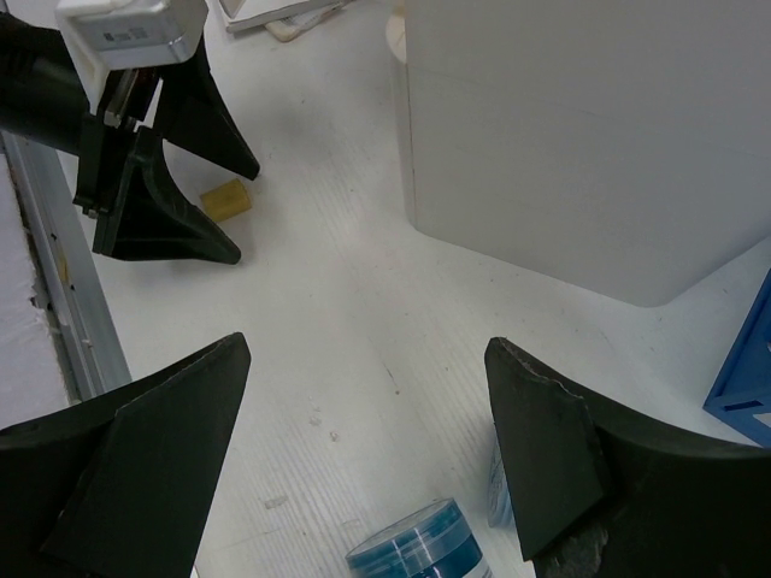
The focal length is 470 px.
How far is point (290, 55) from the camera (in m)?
0.404
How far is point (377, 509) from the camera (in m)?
0.278
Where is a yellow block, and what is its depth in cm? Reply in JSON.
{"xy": [225, 201], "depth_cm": 34.8}
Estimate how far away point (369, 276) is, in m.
0.329
